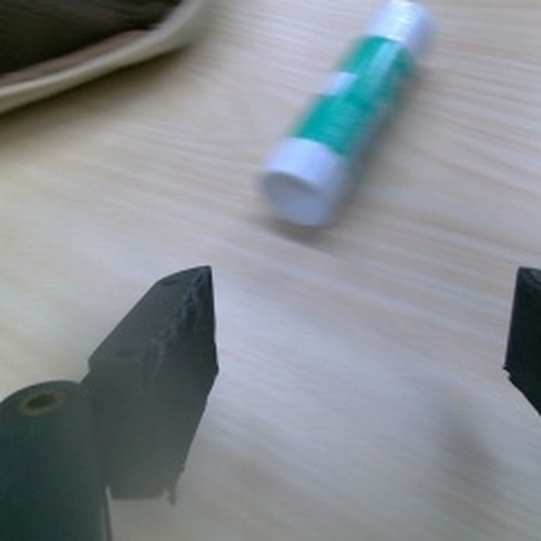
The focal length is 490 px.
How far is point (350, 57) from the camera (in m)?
0.175
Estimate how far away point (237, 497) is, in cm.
12.2
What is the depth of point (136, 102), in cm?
20.2
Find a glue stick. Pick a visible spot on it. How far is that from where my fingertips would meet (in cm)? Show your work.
Where the fingertips would meet: at (358, 298), depth ≈ 11.2 cm
Glue stick: at (307, 176), depth ≈ 14.8 cm
Forward = object depth − fingertip depth = 14.8 − 11.2 = 3.6 cm
Right of the fingertips ≈ -1.2 cm
Down from the fingertips ≈ -3.5 cm
Straight-line distance = √(forward² + right² + down²) = √(3.6² + (-1.2)² + (-3.5)²) = 5.2 cm
